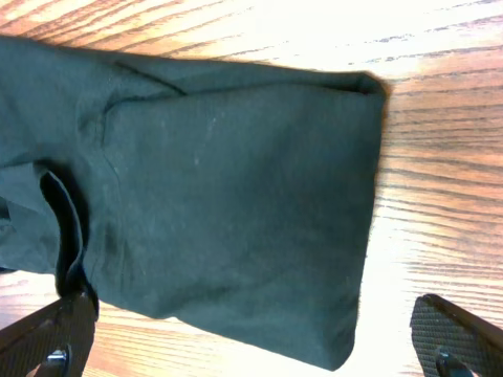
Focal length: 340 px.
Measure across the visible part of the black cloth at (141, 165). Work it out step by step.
True size: about 19.0 cm
Endpoints: (127, 307), (153, 57)
Size in the image = sqrt((153 - 127)^2 + (307 - 57)^2) = 251 px
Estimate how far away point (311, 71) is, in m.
0.19
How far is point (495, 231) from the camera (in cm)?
18.5
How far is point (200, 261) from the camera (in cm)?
23.0
